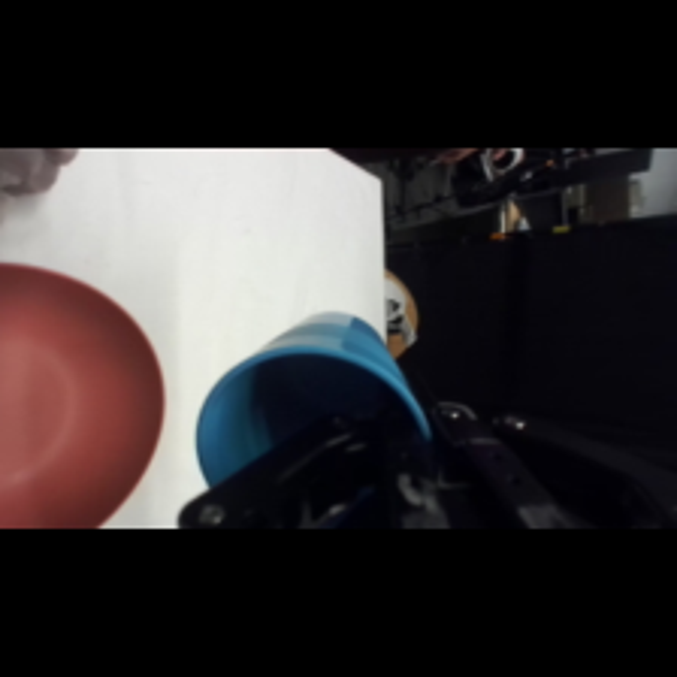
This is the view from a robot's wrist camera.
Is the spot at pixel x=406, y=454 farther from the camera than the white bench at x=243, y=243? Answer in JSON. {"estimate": false}
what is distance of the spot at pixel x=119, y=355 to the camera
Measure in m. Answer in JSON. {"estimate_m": 0.266}
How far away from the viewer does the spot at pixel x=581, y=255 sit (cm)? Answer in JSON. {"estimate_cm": 113.9}
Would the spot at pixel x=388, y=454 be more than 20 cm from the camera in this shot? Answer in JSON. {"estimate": false}
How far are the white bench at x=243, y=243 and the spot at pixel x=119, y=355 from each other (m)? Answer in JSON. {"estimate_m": 0.192}
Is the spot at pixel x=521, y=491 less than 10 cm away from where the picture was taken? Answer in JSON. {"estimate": true}
